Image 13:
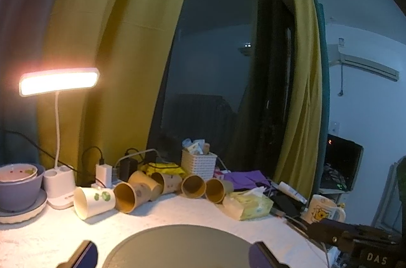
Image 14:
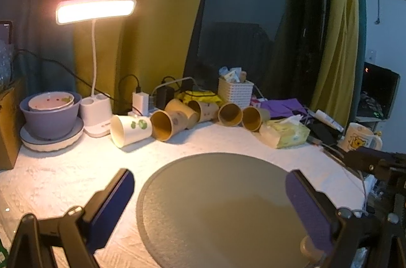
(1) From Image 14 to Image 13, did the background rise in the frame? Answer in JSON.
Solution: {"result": "no"}
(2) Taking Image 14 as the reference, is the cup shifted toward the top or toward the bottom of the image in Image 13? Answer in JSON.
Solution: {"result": "toward the bottom"}
